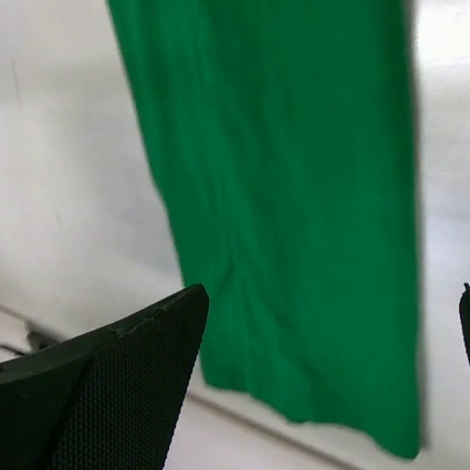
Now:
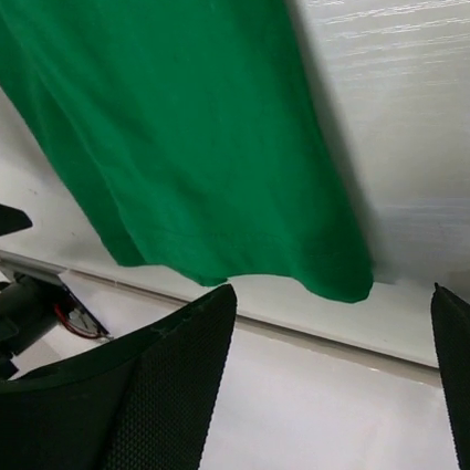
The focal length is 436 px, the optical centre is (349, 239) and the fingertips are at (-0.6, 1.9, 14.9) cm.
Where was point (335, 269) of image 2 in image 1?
[398, 432]
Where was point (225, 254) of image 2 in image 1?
[322, 410]
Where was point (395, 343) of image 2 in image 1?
out of view
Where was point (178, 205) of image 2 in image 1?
[300, 373]
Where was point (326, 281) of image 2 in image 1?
[390, 439]
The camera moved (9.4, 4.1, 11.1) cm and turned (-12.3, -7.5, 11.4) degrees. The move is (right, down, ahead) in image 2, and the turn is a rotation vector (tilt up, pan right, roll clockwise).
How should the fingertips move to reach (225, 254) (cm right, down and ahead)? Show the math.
Match in image 1: (322, 410)
Lens distortion: small
Corrected for the turn = (322, 410) rotated by (12.3, 7.5, -11.4) degrees = (402, 306)
Shift in x = 402 - 225 = 177 px
Pixels from centre = 402 - 349 = 53 px
Depth = (focal length · move right - pixels from centre · move ahead) / shift = (436 · 9.4 - 53 · 11.1) / 177 = (4098.4 - 588.3) / 177 = 3510.1 / 177 = 19.8 cm
Right of the camera = (x - centre x) · depth / focal length = (225 - 349) · 19.8 / 436 = -5.6 cm
Down from the camera = (y - centre y) · depth / focal length = (254 - 239) · 19.8 / 436 = 0.7 cm
From the fingertips = (right, down, depth) - fingertips = (-5.6, 0.7, 19.8) - (-0.6, 1.9, 14.9) = (-5.0, -1.2, 4.9) cm
Would closing now pinch that exact spot? no
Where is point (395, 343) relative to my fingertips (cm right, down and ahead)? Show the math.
Match in image 1: out of view, so can't triangulate
Estimated depth ≈ 18.7 cm
Right of the camera = (x - centre x) · depth / focal length = (395 - 349) · 18.7 / 436 = 2.0 cm
Down from the camera = (y - centre y) · depth / focal length = (343 - 239) · 18.7 / 436 = 4.5 cm
From the fingertips = (right, down, depth) - fingertips = (2.0, 4.5, 18.7) - (-0.6, 1.9, 14.9) = (2.6, 2.6, 3.8) cm
Would closing now pinch that exact spot? no
